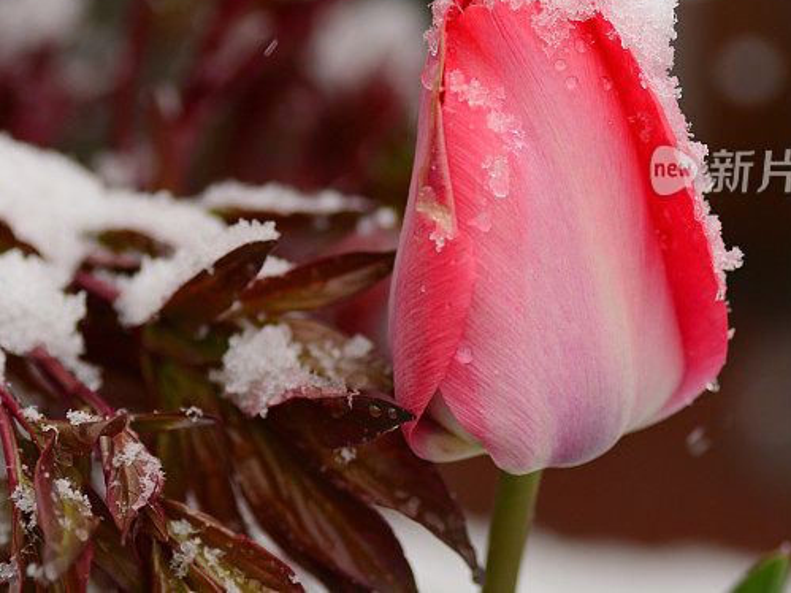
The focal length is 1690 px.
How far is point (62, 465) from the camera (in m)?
0.166
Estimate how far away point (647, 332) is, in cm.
16.7
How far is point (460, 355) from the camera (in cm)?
16.4
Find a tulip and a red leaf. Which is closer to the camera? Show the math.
Tulip: at (547, 186), depth ~ 16.0 cm
Red leaf: at (316, 516), depth ~ 18.2 cm
Comparison: 16.0 < 18.2
Closer to the camera: tulip
